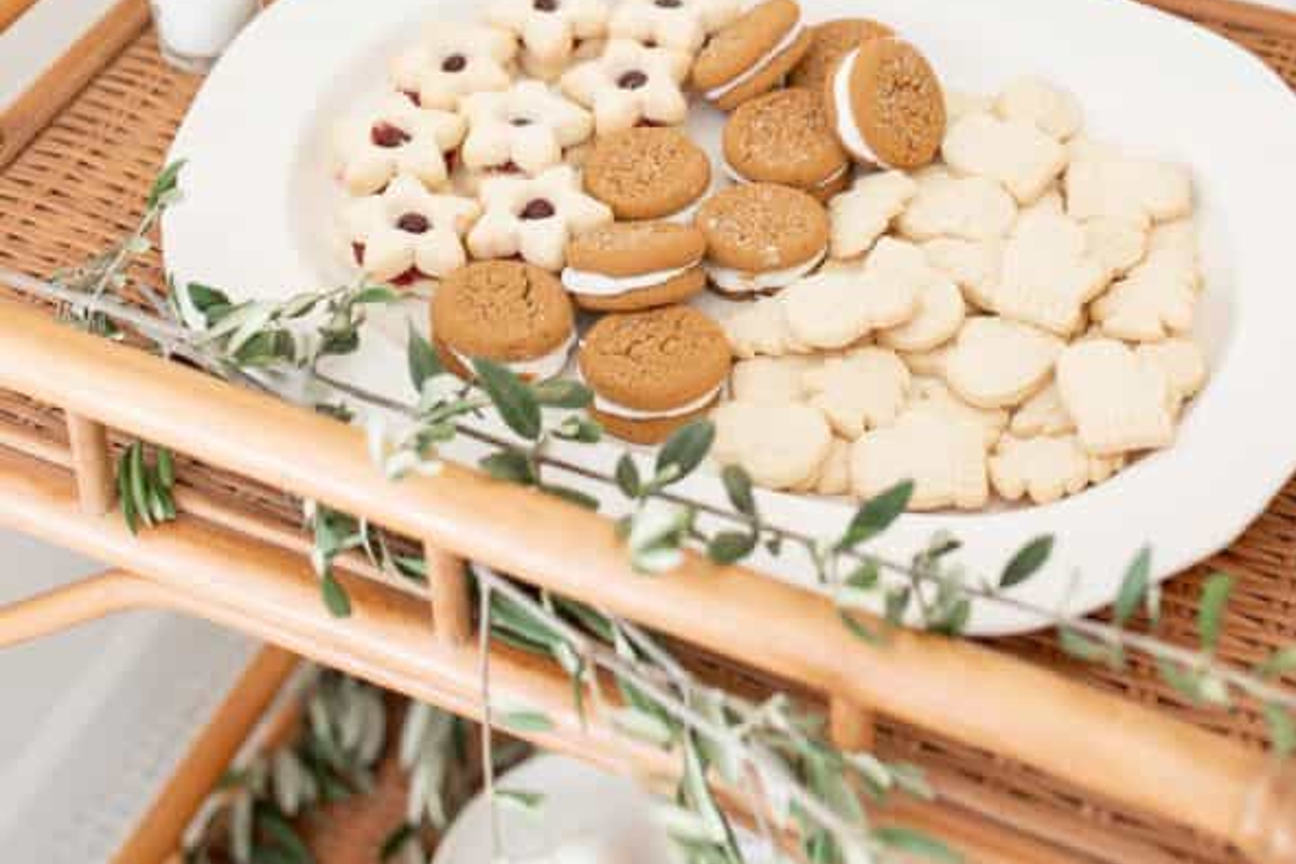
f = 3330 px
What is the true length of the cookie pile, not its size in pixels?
roughly 0.32 m
